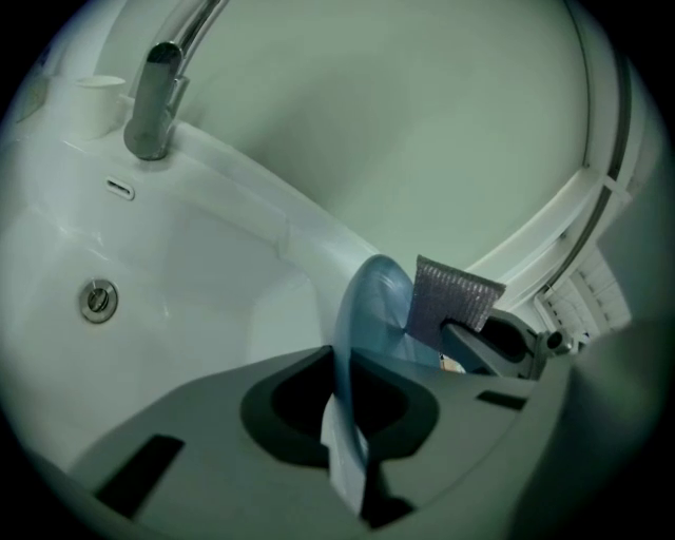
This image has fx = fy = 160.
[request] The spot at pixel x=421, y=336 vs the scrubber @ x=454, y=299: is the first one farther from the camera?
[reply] yes
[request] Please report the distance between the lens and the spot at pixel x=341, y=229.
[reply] 337mm
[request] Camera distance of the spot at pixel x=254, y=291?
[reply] 244mm
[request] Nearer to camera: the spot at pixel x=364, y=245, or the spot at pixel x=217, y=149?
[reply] the spot at pixel x=217, y=149
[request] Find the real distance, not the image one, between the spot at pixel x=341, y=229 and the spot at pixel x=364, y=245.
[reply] 80mm
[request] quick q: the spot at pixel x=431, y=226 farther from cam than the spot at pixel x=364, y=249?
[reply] yes
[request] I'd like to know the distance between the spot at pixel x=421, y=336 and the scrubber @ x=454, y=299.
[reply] 62mm
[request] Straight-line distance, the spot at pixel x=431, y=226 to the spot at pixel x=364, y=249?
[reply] 365mm
